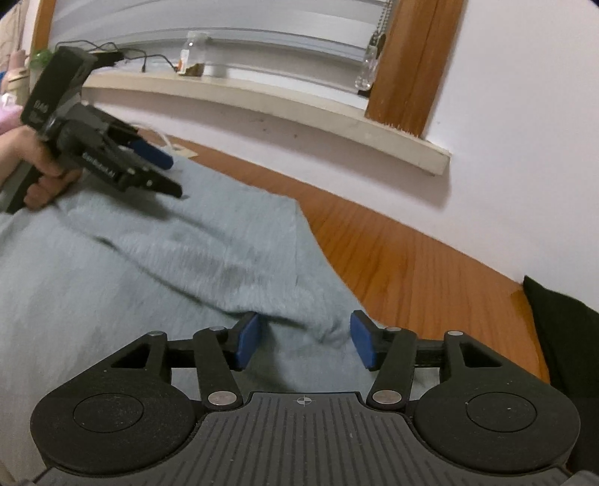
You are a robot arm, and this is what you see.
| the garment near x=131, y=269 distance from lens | 7.0 inches |
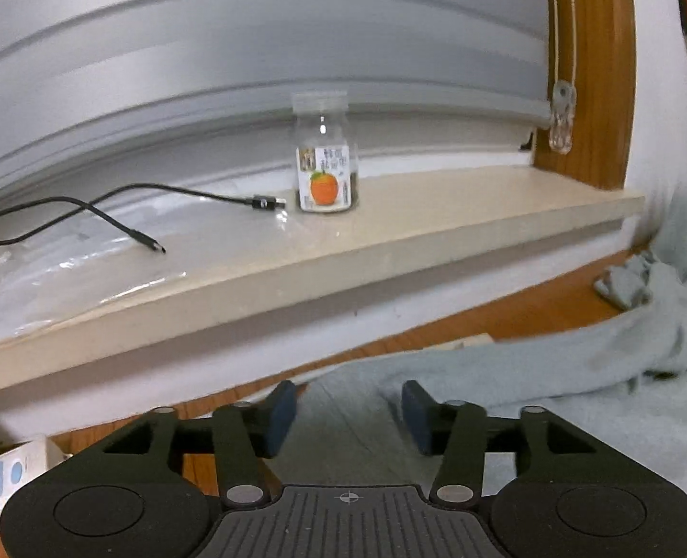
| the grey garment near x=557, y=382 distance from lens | 8.8 inches |
